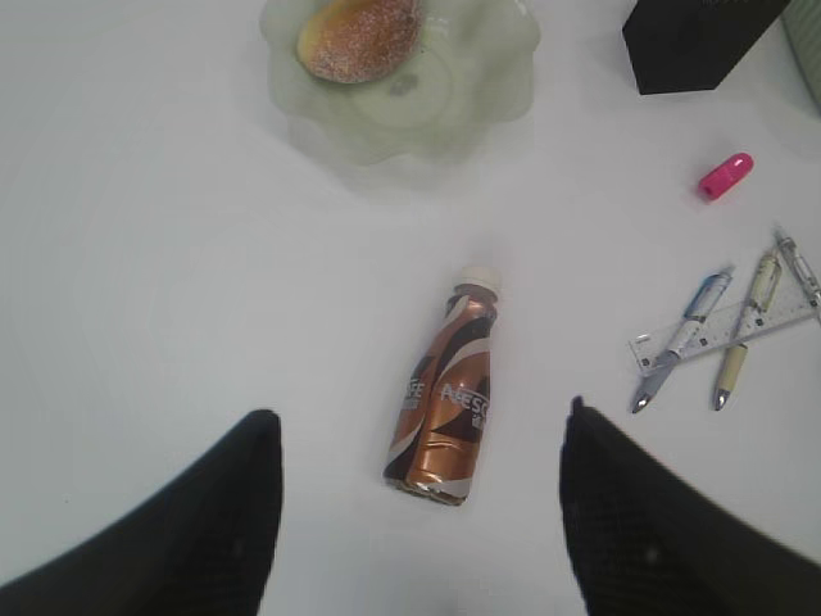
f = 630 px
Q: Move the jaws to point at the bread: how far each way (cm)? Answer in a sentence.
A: Lining the jaws up with the bread requires a translation of 4.9cm to the left and 7.4cm up.
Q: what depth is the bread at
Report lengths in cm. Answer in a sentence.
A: The bread has a depth from the camera of 48.7cm.
